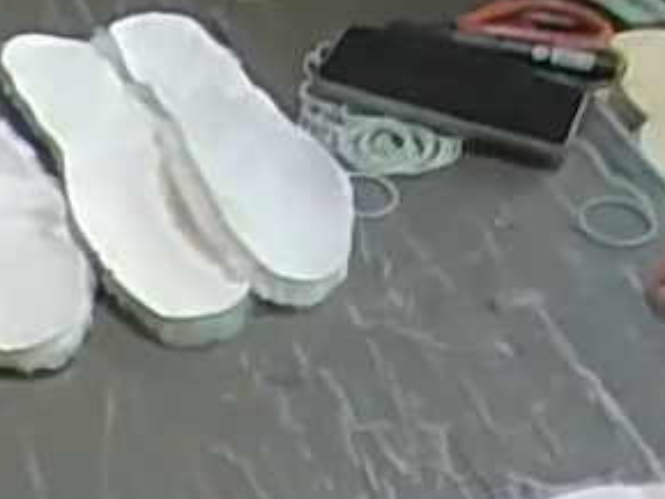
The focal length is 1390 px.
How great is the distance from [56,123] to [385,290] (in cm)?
21.9

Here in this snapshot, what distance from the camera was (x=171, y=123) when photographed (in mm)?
781

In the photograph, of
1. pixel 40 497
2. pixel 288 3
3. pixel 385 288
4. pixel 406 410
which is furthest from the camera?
pixel 288 3

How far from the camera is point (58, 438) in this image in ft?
2.065

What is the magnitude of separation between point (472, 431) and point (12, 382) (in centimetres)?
22.1

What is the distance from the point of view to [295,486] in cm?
62.7

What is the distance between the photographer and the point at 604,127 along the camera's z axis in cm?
87.1

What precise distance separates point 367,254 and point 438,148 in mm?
102

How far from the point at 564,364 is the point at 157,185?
23.1cm

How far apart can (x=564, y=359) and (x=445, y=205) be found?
0.127 metres

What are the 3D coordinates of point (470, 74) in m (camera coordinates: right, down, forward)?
(0.082, -0.105, 0.872)

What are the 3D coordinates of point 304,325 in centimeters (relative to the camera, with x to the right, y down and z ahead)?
(-1.4, 3.8, 70.7)

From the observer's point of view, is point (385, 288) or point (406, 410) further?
point (385, 288)

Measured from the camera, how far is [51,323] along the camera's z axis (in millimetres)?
670

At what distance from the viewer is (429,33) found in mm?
905

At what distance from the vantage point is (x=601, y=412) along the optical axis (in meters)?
0.683

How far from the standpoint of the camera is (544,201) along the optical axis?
0.804m

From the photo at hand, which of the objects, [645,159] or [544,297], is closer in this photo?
[544,297]

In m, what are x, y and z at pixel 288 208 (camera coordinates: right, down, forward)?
(-0.023, -0.022, 0.744)

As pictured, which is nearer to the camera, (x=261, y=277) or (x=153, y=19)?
(x=261, y=277)

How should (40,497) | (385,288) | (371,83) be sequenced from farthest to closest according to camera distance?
1. (371,83)
2. (385,288)
3. (40,497)

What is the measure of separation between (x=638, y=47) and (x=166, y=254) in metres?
0.385

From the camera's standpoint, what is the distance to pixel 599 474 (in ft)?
2.134
